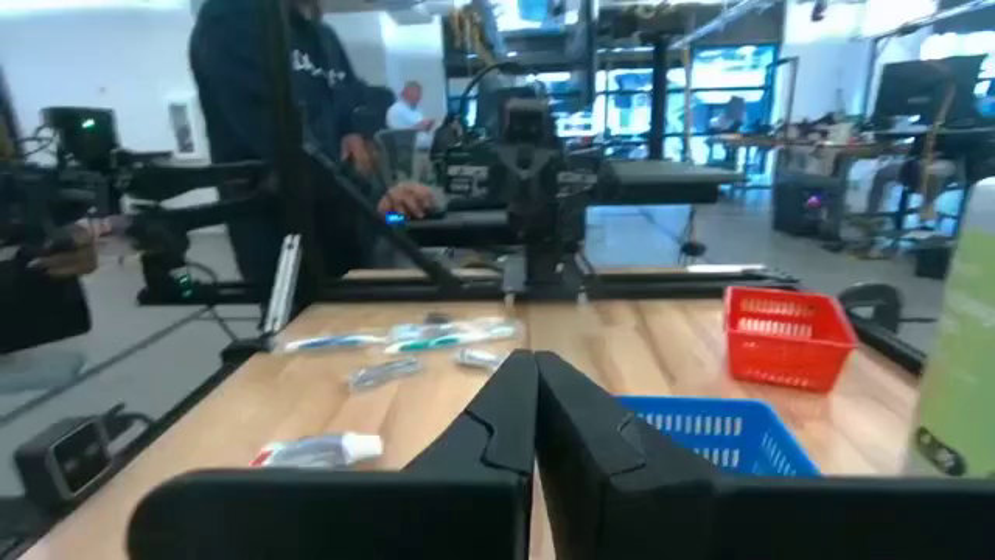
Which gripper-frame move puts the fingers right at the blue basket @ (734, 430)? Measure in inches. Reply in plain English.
The gripper-frame move from the fingertips to the blue basket @ (734, 430) is 6.5 inches to the right, 6.9 inches down and 8.3 inches forward.
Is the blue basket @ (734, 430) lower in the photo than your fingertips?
Yes.
